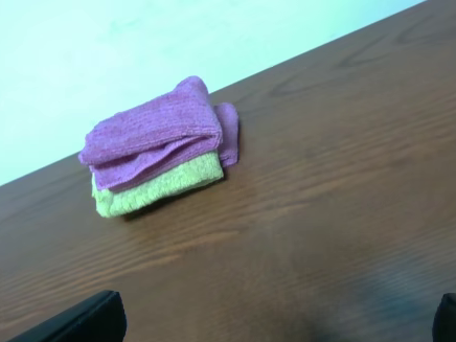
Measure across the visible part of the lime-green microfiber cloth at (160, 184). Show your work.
True size ≈ 14.1 cm
Edge pixels: (95, 198), (222, 171)
Apparent size = √((222 − 95)² + (198 − 171)²) = 130 px
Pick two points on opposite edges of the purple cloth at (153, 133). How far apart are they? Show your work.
True size ≈ 19.1 cm
Edge pixels: (81, 151), (236, 114)
Apparent size = √((236 − 81)² + (151 − 114)²) = 159 px
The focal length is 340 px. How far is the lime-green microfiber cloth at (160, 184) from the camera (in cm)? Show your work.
Distance from the camera = focal length × true size / apparent size = 340 × 14.1 / 130 = 36.9 cm
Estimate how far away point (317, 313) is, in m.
0.245
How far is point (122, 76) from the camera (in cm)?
56.4
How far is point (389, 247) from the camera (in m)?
0.263
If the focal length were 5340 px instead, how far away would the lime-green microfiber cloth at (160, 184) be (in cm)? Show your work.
Distance from the camera = focal length × true size / apparent size = 5340 × 14.1 / 130 = 579.2 cm
